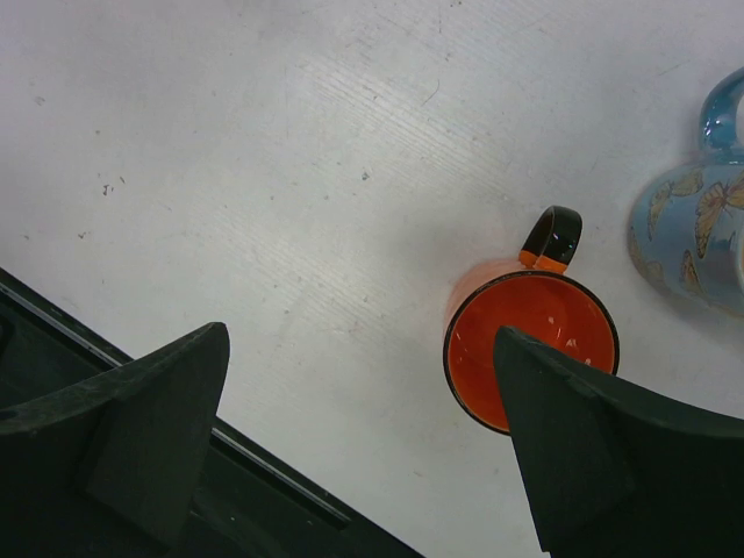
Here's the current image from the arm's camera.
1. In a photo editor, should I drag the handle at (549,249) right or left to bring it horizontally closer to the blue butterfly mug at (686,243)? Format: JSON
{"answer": "right"}
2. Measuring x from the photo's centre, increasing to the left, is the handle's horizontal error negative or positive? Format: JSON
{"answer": "negative"}
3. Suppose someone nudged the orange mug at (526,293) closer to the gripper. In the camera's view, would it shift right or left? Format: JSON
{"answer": "left"}
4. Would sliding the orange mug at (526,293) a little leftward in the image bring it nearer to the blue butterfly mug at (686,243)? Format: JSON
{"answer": "no"}
